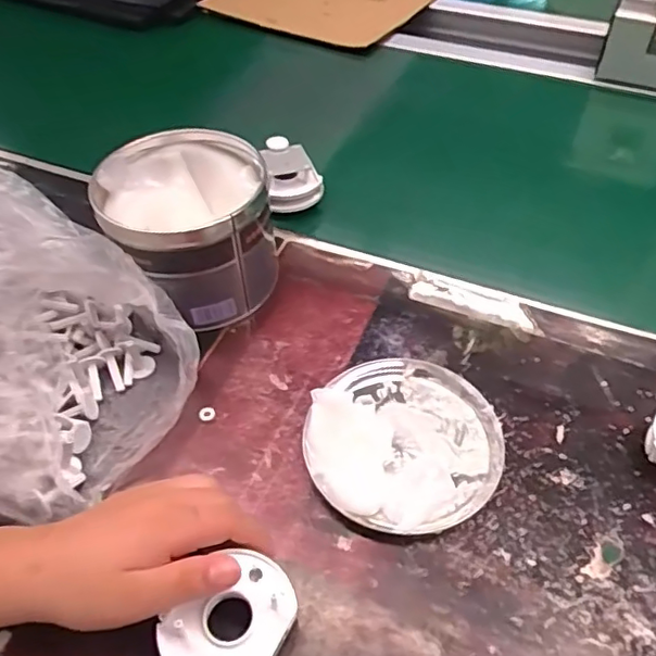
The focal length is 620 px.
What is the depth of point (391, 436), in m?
0.40
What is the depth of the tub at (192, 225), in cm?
49.8
